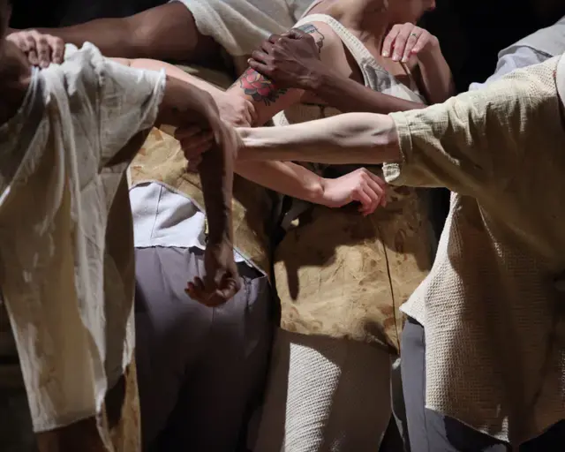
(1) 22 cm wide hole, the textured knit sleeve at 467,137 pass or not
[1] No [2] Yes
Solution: 2
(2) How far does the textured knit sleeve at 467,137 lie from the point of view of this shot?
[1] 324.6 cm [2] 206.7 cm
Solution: 2
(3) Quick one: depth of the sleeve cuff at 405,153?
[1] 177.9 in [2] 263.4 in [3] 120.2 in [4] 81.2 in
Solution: 4
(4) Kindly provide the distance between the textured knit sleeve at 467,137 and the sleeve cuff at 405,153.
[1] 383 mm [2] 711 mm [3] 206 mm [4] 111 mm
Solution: 4
